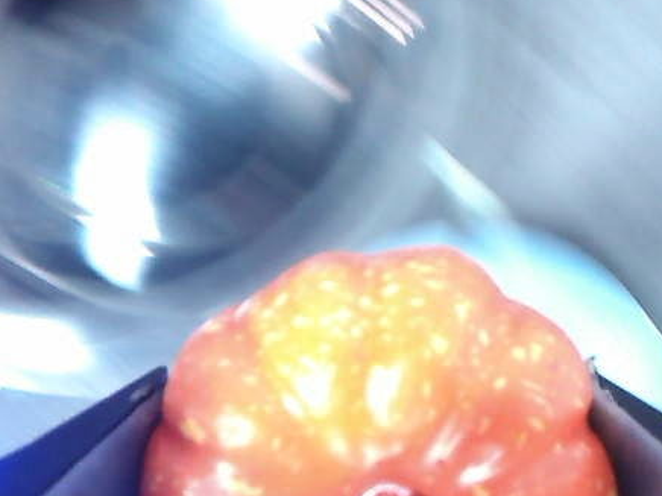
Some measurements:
which one closer to camera, the speckled pumpkin located at (378,423) or the open pot located at (167,137)?

The speckled pumpkin.

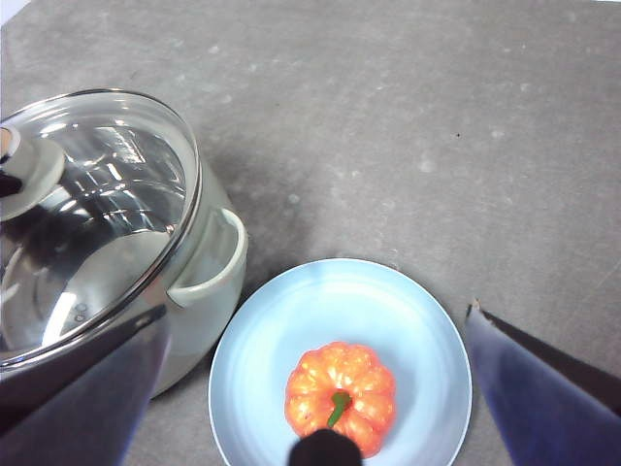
which one closer to camera, the plate located at (388,302) or point (245,240)?

Point (245,240).

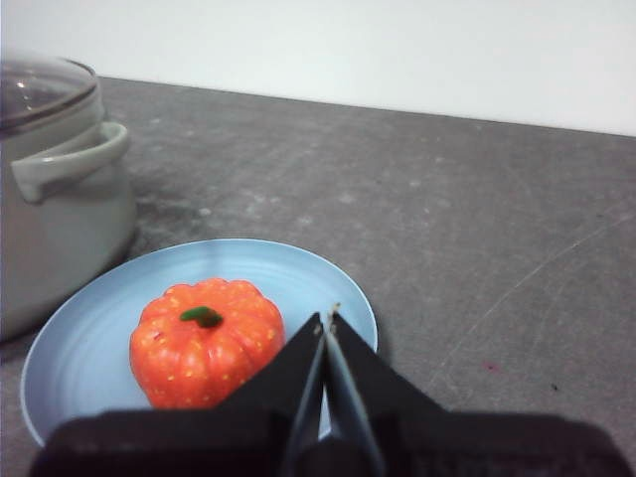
which one closer to camera, the orange-red pumpkin located at (206,341) or point (259,33)?

The orange-red pumpkin located at (206,341).

